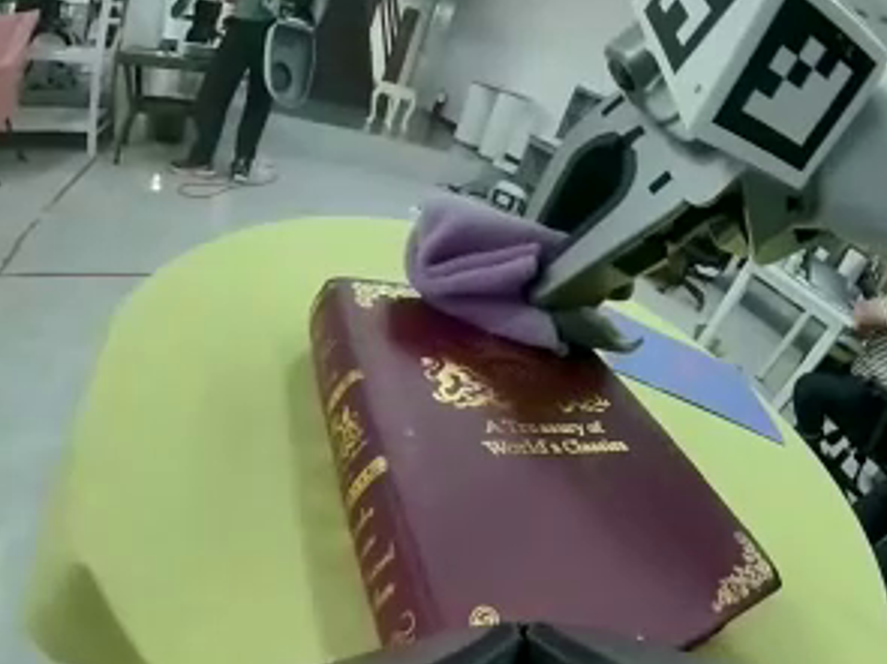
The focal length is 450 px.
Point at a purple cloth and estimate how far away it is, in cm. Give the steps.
Pixel: (473, 259)
Edges: (476, 325), (513, 214)
Size in the image = √((513 - 476)² + (325 - 214)²) = 117 px
Actual size ≈ 6.1 cm
Depth = focal length × actual size / size in the image = 450 × 6.1 / 117 = 23.5 cm
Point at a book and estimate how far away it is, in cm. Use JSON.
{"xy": [512, 488], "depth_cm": 16.2}
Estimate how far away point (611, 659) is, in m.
0.086
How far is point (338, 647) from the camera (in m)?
0.136
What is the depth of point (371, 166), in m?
3.935
